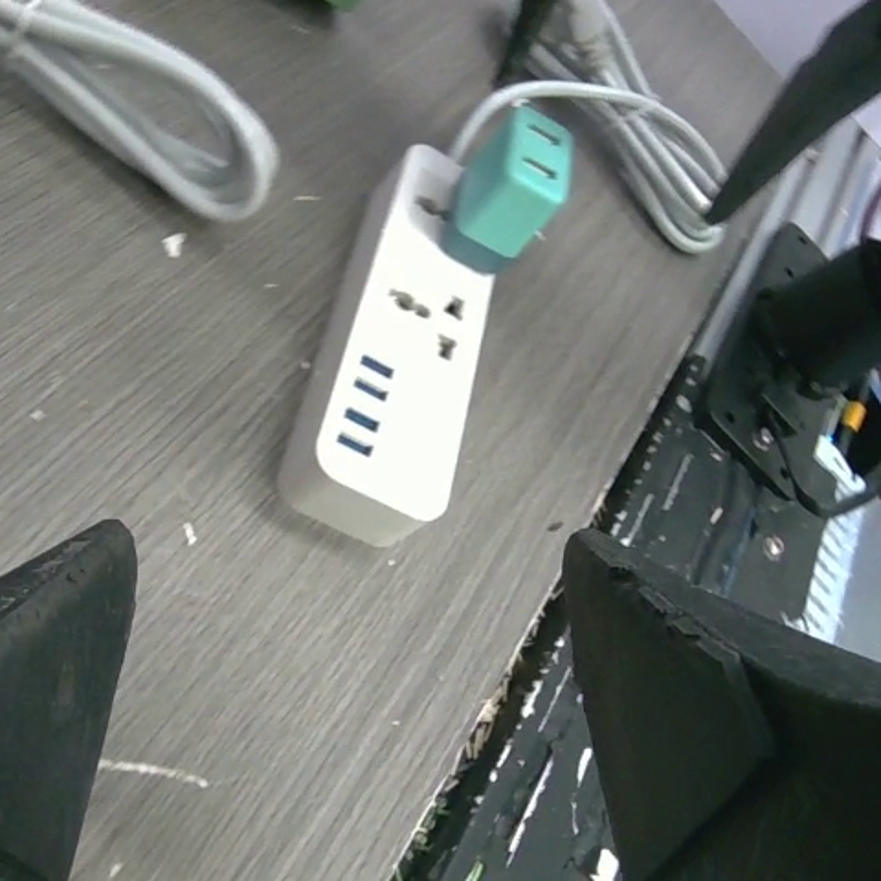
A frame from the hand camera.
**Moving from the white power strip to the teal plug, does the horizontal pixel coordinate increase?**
yes

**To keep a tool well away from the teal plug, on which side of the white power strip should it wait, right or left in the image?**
left

